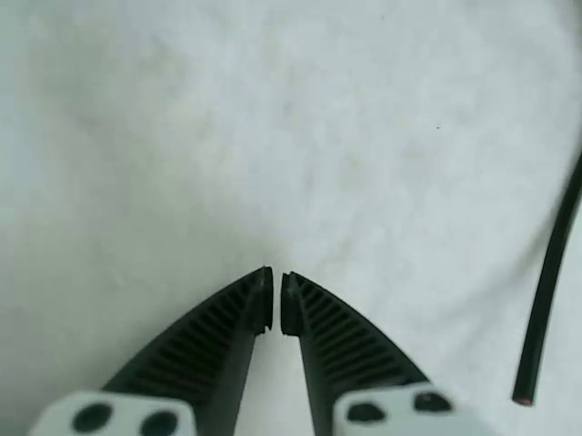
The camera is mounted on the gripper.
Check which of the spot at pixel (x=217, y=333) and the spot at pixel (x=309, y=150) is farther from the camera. The spot at pixel (x=309, y=150)
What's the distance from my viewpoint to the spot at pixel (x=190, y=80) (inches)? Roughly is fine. About 6 inches
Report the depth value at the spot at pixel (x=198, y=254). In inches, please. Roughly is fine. About 6 inches
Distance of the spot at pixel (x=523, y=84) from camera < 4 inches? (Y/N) N
